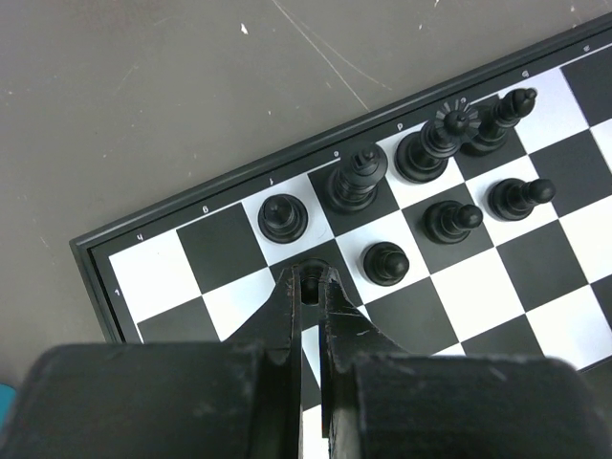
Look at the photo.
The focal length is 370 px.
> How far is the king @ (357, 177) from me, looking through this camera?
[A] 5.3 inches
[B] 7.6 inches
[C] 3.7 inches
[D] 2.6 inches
[A] 5.3 inches
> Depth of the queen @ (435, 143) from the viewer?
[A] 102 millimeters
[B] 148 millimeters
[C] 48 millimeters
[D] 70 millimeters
[B] 148 millimeters
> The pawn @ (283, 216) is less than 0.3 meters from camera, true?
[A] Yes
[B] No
[A] Yes
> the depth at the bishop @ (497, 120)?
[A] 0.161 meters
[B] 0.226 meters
[A] 0.161 meters
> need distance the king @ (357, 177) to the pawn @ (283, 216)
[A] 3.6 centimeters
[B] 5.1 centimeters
[A] 3.6 centimeters
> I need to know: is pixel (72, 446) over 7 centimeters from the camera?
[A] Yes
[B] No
[B] No
